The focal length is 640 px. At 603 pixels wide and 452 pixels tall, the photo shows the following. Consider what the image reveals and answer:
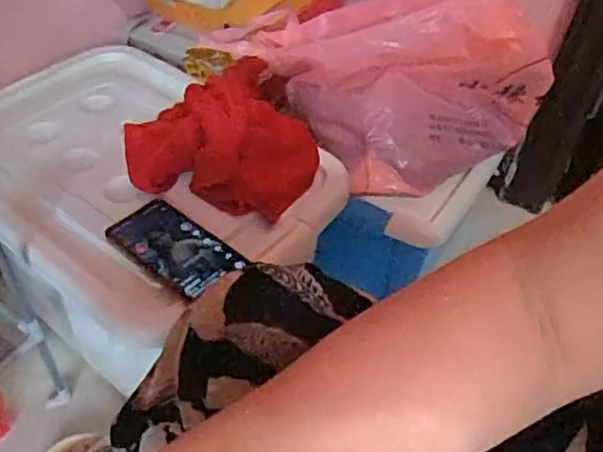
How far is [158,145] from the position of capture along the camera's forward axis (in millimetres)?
724

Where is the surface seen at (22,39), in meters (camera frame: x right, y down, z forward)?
(-0.450, -0.301, 1.001)

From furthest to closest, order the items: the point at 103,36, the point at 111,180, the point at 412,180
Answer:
the point at 103,36
the point at 412,180
the point at 111,180

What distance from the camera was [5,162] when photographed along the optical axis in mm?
700

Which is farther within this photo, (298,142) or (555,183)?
(555,183)

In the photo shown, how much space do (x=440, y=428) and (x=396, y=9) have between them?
2.005 ft

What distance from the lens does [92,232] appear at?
667 millimetres

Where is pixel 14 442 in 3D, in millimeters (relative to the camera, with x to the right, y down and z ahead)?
(-354, 267, 774)

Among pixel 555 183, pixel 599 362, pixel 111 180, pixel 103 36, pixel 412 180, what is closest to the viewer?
pixel 599 362

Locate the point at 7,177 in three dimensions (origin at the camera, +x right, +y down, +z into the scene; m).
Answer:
(-0.322, -0.054, 0.681)

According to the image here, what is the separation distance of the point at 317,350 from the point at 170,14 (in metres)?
0.825

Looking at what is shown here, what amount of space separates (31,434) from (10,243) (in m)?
0.290

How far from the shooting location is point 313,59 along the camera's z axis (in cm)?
84.2

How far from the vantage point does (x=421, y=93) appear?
0.834 metres

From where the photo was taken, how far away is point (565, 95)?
1025mm

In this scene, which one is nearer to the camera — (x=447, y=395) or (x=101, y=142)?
(x=447, y=395)

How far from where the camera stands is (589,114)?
106.3cm

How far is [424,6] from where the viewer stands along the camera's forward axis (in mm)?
763

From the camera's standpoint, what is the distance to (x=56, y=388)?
0.802m

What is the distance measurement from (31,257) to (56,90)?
29.4cm

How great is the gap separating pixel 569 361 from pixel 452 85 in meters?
0.596

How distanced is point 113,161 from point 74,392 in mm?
310

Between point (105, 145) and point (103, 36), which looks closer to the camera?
point (105, 145)
